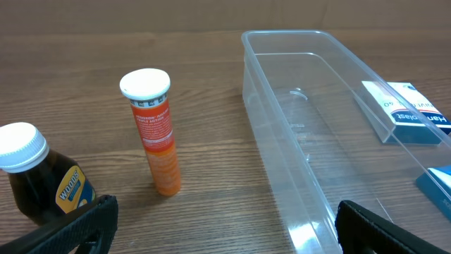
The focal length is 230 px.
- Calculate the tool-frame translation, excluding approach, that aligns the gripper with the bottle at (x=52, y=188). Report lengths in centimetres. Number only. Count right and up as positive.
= -12.9, -4.2
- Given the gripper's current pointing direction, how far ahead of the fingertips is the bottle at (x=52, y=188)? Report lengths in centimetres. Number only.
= 6.1
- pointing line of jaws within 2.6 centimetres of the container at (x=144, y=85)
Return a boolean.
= False
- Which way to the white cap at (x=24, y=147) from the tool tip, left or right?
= left
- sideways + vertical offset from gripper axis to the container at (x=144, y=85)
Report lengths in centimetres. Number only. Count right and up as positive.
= -5.4, 3.0
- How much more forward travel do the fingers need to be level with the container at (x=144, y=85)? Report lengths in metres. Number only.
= 0.080
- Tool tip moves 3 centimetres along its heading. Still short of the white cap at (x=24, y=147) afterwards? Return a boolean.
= True
